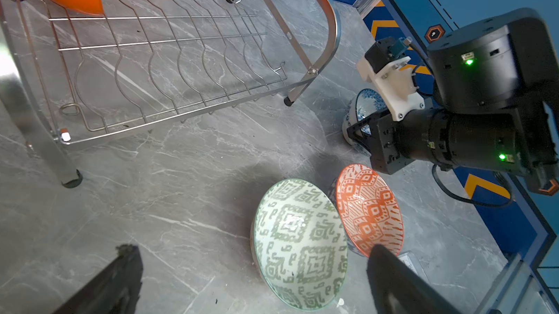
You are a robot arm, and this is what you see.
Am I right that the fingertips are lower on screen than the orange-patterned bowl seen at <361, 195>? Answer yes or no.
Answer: Yes.
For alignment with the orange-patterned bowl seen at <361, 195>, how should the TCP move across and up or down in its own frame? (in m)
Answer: In the tool frame, pointing the fingers straight at the orange-patterned bowl seen at <361, 195> calls for a shift of 0.165 meters to the right and 0.164 meters down.
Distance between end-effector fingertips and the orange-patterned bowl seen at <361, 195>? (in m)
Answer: Right now, the orange-patterned bowl seen at <361, 195> is 0.316 meters from the gripper tips.
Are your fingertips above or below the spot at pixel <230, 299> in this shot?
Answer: The fingertips appear above the spot at pixel <230, 299> in the shot.
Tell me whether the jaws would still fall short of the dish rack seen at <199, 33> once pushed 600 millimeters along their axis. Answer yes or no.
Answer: no
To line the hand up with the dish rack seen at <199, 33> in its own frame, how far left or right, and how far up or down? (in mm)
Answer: The sideways and vertical offset from the gripper's axis to the dish rack seen at <199, 33> is 90 millimeters to the left and 42 millimeters up.
